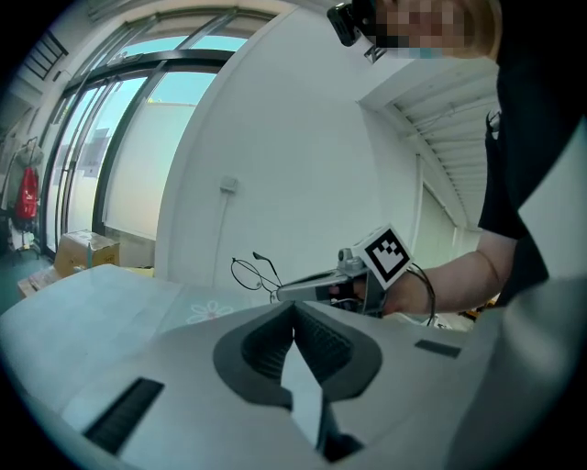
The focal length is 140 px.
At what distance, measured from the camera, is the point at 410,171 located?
1.24 m

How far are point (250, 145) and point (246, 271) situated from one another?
0.78 m

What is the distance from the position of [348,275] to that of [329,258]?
0.84 meters

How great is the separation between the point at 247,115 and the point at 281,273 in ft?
3.50

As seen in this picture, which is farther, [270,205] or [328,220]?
[328,220]

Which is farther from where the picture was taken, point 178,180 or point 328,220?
point 328,220

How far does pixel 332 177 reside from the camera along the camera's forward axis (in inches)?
36.56

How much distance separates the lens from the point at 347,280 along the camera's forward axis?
0.561 ft

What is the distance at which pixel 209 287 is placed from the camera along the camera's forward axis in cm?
75.3

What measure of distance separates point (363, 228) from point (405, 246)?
3.277 feet

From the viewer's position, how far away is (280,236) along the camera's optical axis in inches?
33.78

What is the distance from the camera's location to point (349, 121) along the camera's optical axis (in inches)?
36.83

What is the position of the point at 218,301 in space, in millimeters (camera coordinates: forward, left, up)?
(454, 281, -252)

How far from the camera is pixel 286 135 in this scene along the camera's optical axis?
80.2 cm

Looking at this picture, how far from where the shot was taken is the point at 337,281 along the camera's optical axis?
0.17 metres

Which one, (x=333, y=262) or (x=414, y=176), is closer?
(x=333, y=262)

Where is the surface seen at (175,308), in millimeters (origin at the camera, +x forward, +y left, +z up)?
(331, 376, -238)

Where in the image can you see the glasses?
(251, 274)
